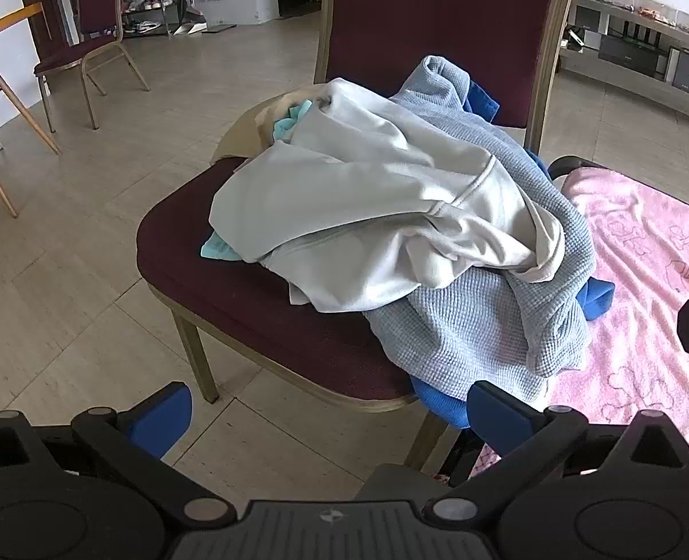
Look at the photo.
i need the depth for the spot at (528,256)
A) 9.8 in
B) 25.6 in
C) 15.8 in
A
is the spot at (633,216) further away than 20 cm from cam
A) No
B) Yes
B
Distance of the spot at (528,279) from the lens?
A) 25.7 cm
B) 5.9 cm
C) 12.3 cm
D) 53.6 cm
A
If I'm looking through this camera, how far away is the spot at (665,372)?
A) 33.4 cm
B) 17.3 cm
A
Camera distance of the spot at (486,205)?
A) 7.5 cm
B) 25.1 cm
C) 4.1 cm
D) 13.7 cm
B
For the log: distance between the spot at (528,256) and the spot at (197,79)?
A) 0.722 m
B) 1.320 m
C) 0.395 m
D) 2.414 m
D
